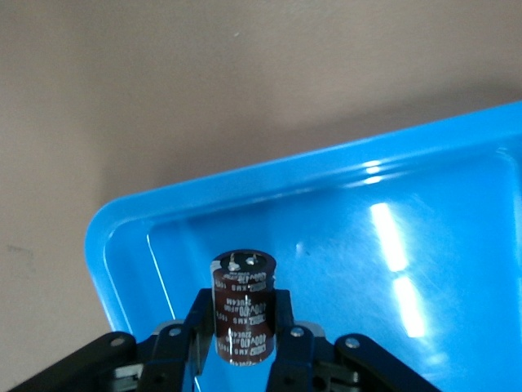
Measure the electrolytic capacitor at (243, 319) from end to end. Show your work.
Real size ~ 5.1 cm
Endpoints: (243, 250), (243, 365)
Apparent size = 365 - 250 = 115 px
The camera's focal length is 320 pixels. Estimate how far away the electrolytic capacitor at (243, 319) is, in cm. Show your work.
Depth = focal length * real size / apparent size = 320 * 5.1 / 115 = 14.2 cm
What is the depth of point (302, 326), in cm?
12.1
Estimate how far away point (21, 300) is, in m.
0.233
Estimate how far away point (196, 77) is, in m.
0.177
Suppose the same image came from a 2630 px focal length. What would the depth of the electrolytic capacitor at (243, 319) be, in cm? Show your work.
Depth = focal length * real size / apparent size = 2630 * 5.1 / 115 = 116.6 cm
